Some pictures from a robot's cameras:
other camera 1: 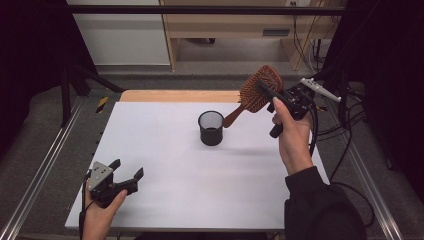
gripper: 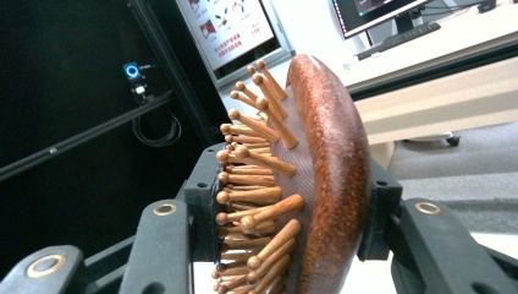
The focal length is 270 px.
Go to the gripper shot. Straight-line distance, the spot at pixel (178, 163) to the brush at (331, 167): 1.60 meters.
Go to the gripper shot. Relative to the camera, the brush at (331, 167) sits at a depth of 0.07 meters.
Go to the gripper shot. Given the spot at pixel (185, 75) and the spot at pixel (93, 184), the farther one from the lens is the spot at pixel (185, 75).
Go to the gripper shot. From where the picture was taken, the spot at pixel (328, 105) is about 0.07 meters away.
